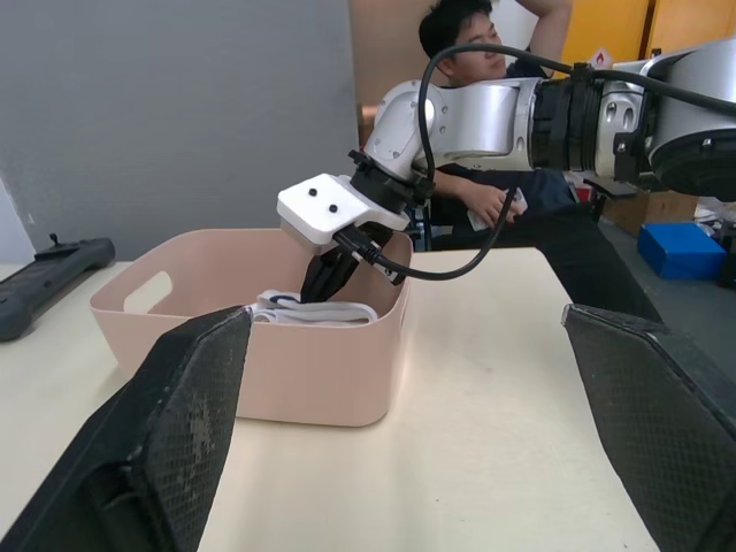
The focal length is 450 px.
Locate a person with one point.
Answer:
(475, 64)

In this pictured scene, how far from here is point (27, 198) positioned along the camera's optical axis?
74.8 cm

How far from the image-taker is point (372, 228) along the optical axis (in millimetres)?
343

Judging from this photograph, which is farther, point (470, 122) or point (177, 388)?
point (470, 122)

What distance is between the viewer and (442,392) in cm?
36.7

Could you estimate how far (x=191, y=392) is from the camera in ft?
0.222

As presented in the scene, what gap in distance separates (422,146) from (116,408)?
0.963 ft

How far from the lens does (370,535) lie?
10.42 inches

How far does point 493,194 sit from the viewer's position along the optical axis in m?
1.059

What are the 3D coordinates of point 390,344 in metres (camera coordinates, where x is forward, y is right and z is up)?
(0.297, 0.014, -0.046)

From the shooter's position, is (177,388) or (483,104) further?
(483,104)

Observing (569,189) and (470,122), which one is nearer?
(470,122)

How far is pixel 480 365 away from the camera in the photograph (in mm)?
393

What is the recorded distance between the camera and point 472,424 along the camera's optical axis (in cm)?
33.3

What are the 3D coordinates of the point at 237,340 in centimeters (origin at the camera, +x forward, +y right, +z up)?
(8.9, -2.6, -1.3)

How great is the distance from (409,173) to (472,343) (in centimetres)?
17.7

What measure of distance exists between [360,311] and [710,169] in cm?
24.2

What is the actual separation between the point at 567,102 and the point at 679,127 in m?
0.064
